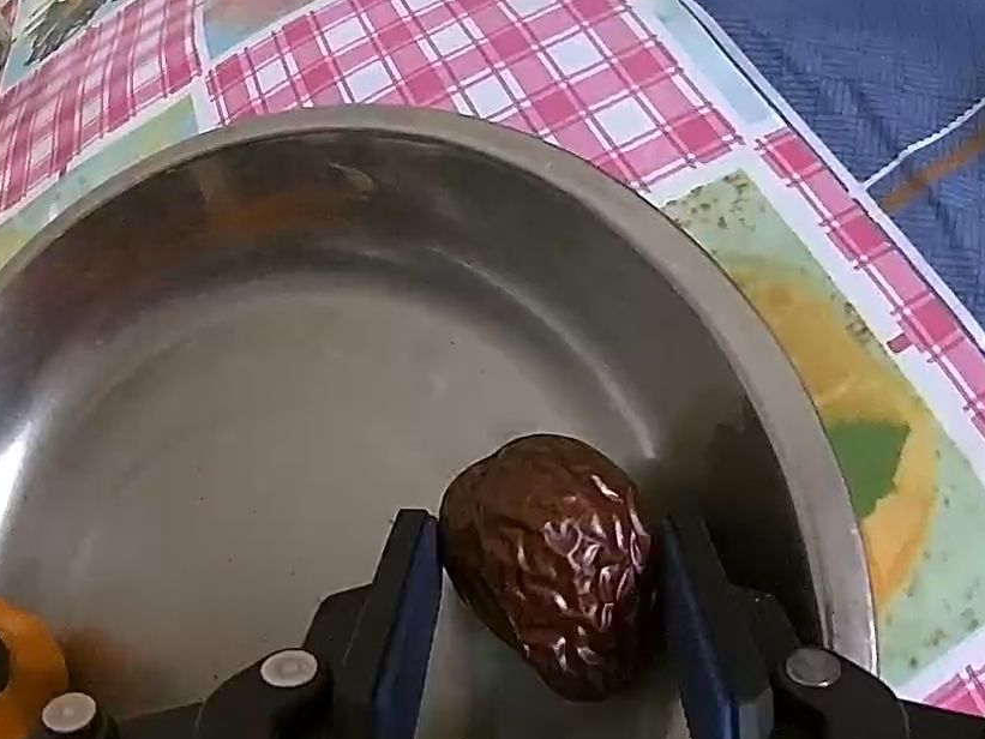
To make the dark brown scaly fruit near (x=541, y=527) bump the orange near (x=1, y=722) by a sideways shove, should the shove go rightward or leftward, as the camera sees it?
Leftward.
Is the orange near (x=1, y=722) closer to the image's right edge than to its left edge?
No.
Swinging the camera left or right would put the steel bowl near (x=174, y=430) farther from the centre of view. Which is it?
Right.
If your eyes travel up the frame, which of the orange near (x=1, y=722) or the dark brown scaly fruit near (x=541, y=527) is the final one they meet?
The dark brown scaly fruit.
